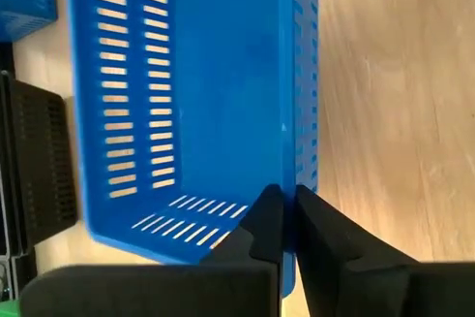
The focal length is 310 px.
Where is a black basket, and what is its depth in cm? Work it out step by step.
Pixel: (13, 180)
Edges: (14, 79), (14, 256)
Apparent size = 256 − 79 = 177 px
Real size ≈ 14.5 cm
Distance from the camera = focal length × real size / apparent size = 310 × 14.5 / 177 = 25.4 cm
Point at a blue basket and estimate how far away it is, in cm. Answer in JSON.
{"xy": [195, 36], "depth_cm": 17.8}
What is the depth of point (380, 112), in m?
0.17
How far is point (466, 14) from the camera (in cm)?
15.4
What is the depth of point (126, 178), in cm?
17.0
